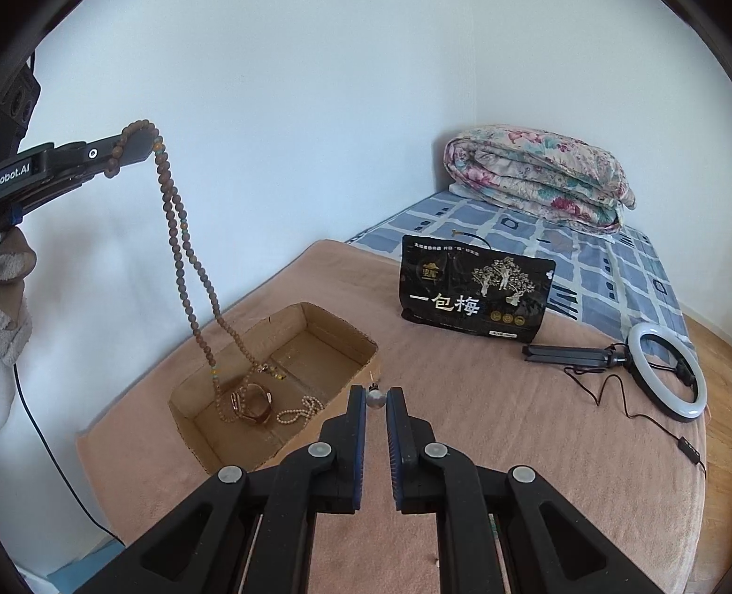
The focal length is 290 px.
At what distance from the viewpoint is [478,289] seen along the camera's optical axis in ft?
1.372

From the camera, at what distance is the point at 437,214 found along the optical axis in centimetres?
92.0

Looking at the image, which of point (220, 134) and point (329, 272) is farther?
point (329, 272)

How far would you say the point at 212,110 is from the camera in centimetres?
37.3

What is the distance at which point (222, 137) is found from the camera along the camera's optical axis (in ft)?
1.362

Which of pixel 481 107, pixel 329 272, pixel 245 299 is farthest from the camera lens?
pixel 481 107

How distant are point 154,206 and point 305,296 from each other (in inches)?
13.25

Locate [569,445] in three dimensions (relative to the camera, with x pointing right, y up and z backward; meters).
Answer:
(0.268, -0.189, -0.271)

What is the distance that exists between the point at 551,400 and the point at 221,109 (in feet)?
2.329

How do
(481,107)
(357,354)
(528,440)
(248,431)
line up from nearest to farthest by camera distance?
(528,440)
(248,431)
(357,354)
(481,107)

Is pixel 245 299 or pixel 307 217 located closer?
pixel 245 299

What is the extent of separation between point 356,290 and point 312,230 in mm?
222

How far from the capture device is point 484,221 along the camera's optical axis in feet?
2.781

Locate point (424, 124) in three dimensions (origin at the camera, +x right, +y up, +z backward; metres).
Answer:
(0.206, 0.628, -0.894)

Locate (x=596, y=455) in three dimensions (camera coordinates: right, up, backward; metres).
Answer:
(0.307, -0.204, -0.246)

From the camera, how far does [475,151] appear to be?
0.916m

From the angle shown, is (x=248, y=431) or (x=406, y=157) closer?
(x=248, y=431)

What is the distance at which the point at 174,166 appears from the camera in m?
0.366

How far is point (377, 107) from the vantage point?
0.686m

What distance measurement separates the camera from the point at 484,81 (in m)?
1.059

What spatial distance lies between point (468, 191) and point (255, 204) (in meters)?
0.823

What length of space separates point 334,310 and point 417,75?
846mm

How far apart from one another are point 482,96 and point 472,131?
51.4 centimetres
